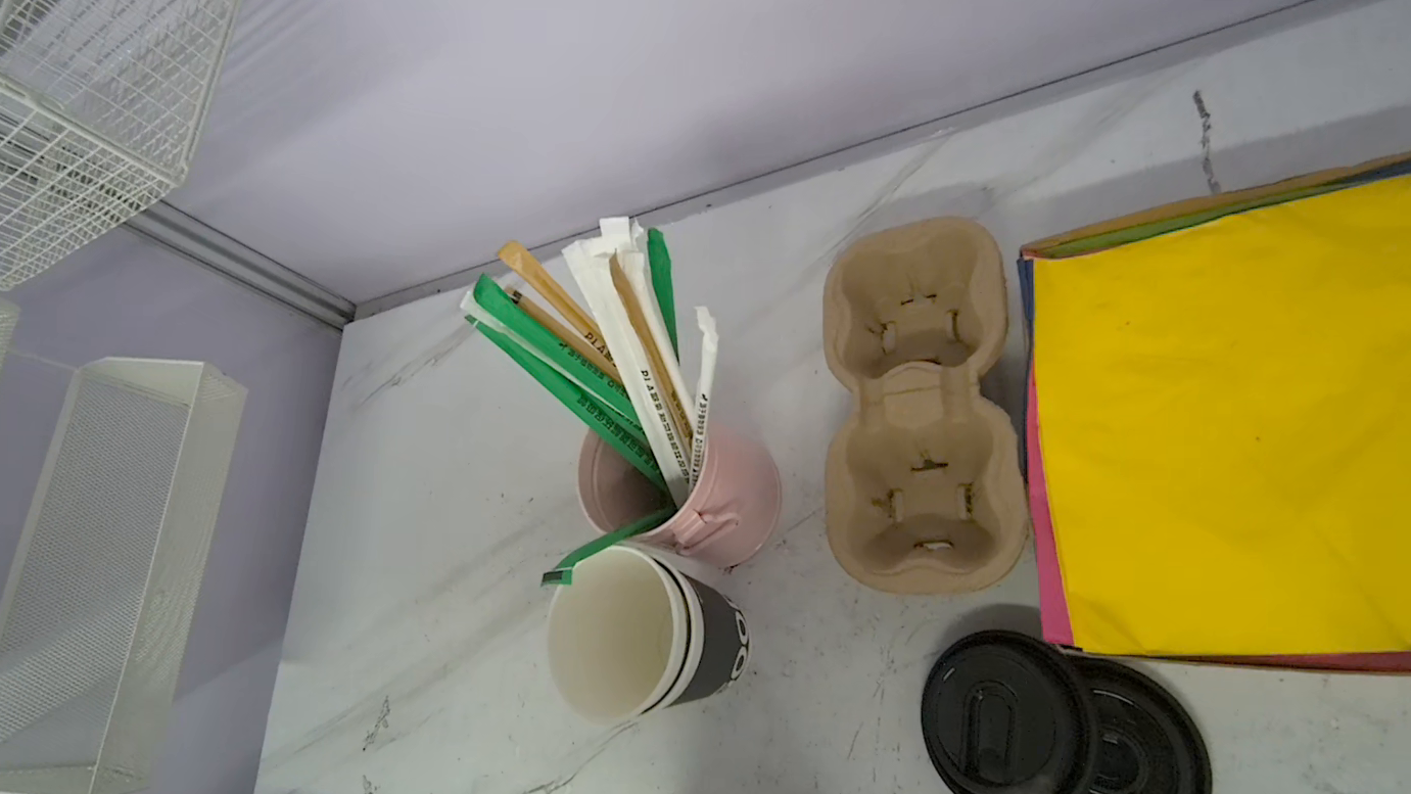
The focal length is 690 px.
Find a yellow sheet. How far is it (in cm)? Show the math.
Position in the image: (1348, 440)
Edge pixels: (1343, 191), (1350, 651)
Size in the image = √((1350 - 1343)² + (651 - 191)²) = 460 px
Actual size ≈ 19.7 cm
Distance from the camera = focal length · actual size / size in the image = 690 · 19.7 / 460 = 29.6 cm
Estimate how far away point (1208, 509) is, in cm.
31.7
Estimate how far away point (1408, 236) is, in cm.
30.6
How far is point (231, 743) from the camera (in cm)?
70.0
